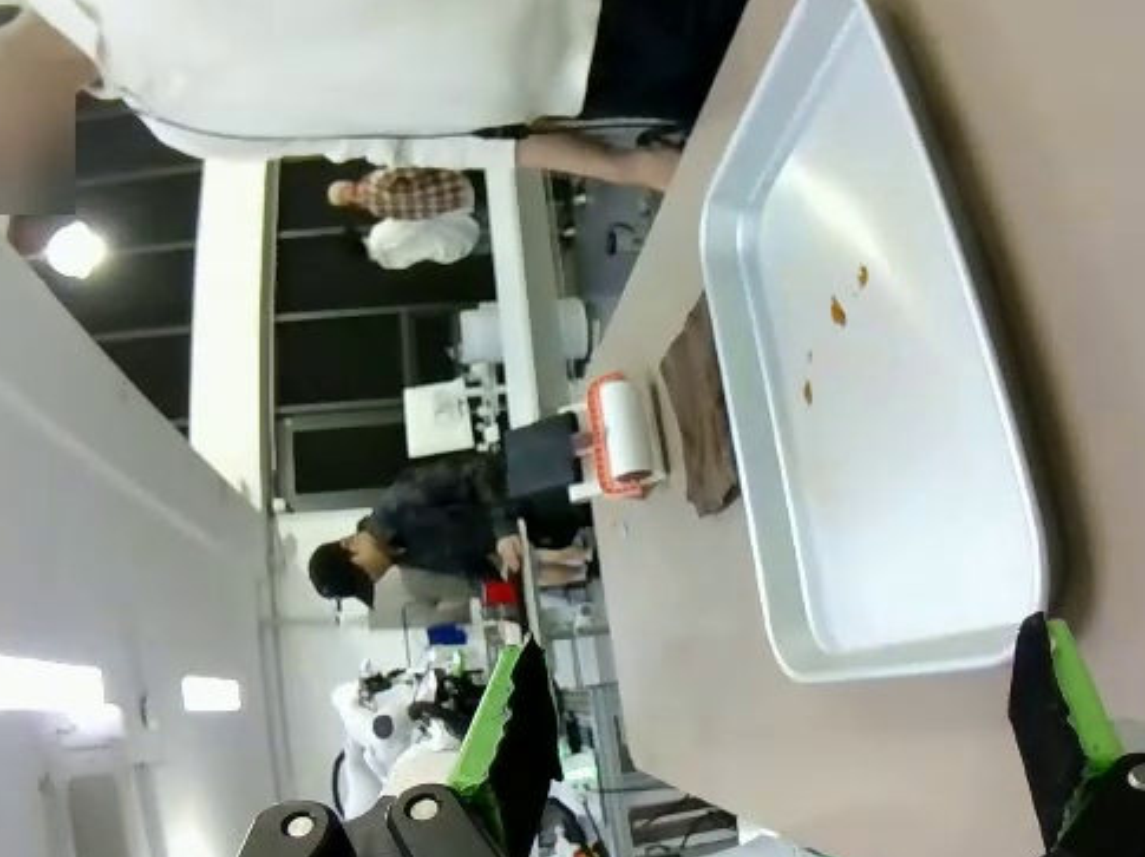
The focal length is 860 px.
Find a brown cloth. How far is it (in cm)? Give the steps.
Position in the image: (688, 369)
Opposite edges: (682, 326), (717, 510)
Span in pixels = √((717 - 682)² + (510 - 326)²) = 187 px
Physical span ≈ 16.8 cm
Distance from the camera = focal length × physical span / span in pixels = 860 × 16.8 / 187 = 77.3 cm
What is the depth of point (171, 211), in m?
5.504
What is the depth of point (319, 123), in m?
0.815
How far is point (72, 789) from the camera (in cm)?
242.4
